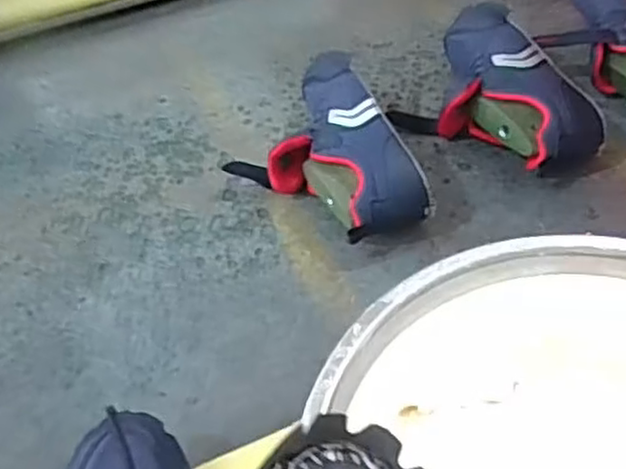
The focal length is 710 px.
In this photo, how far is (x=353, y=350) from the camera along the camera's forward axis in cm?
44.9

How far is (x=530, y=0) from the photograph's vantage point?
100.1 centimetres

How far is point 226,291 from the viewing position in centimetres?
67.7

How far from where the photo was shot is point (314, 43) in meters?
0.961

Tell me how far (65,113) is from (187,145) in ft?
0.607

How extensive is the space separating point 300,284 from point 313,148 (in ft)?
0.463

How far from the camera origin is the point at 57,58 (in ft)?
3.363

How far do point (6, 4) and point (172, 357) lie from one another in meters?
0.676

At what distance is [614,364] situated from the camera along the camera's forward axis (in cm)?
46.5

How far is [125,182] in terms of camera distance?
0.804 m

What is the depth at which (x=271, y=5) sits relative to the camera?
41.22 inches

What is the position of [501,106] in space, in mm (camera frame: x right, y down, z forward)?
(198, -135, 743)

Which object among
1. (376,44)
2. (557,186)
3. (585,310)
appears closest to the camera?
(585,310)

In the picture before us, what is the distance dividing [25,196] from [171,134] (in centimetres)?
17.8

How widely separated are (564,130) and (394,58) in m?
0.297

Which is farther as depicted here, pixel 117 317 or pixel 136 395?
pixel 117 317

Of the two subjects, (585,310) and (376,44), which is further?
(376,44)

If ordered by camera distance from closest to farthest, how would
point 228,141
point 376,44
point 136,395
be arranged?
1. point 136,395
2. point 228,141
3. point 376,44

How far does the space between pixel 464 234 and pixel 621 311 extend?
0.785 ft

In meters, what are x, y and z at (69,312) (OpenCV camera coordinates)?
(-0.228, 0.074, 0.678)

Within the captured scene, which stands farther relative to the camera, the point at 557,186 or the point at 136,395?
the point at 557,186

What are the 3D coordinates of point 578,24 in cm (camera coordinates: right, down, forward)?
(35.8, -28.3, 94.9)

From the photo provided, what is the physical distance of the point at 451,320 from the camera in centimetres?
48.1
